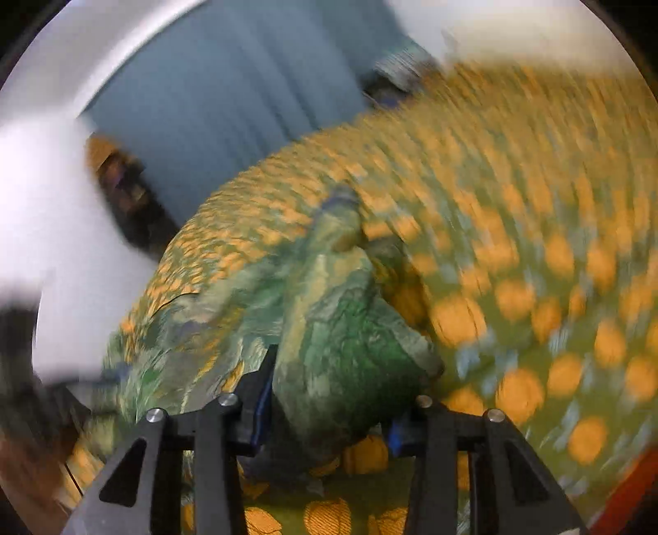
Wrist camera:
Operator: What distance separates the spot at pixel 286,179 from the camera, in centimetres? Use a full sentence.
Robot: In this image, the depth of the spot at pixel 286,179 is roughly 87.1 centimetres.
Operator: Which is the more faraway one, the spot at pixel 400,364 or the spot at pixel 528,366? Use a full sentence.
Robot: In terms of distance to the camera, between the spot at pixel 400,364 and the spot at pixel 528,366 the larger belongs to the spot at pixel 528,366.
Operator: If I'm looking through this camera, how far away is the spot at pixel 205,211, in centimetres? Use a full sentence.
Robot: The estimated depth of the spot at pixel 205,211 from the camera is 115.9 centimetres.
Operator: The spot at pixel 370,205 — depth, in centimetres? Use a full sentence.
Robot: The spot at pixel 370,205 sits 42.6 centimetres from the camera.
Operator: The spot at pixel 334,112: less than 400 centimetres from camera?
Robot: Yep
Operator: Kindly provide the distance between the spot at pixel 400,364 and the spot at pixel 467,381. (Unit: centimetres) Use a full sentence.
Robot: The estimated distance from the spot at pixel 467,381 to the spot at pixel 400,364 is 11.8 centimetres.
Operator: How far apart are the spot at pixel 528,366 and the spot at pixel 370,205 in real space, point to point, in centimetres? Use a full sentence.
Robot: Taking depth into account, the spot at pixel 528,366 and the spot at pixel 370,205 are 36.1 centimetres apart.
